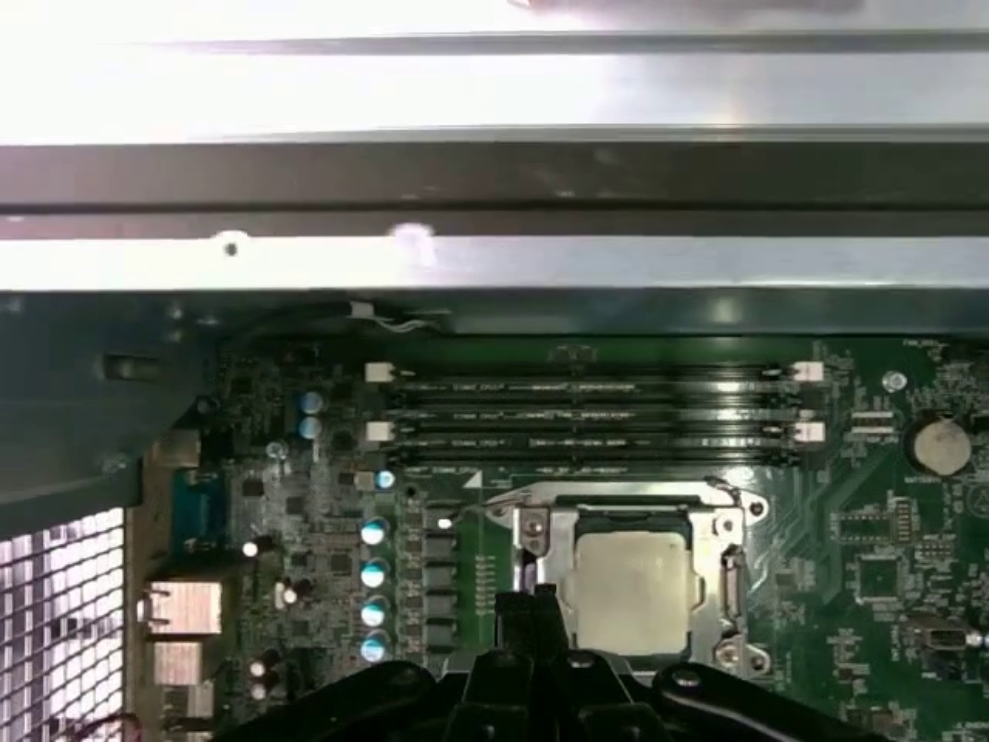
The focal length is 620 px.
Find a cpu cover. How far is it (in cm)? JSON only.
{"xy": [728, 541], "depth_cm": 21.7}
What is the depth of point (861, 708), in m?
0.221
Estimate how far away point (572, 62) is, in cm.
25.6
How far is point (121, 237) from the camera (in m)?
0.078
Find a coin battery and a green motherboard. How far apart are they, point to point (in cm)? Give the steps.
Coin battery: pixel (938, 447), depth ≈ 21.8 cm
Green motherboard: pixel (881, 541), depth ≈ 22.3 cm
Difference in the image plane ≈ 3.9 cm
Depth difference = 22.3 − 21.8 = 0.5 cm
Distance = √(difference in the image plane² + depth difference²) = √(3.9² + 0.5²) = 3.9 cm
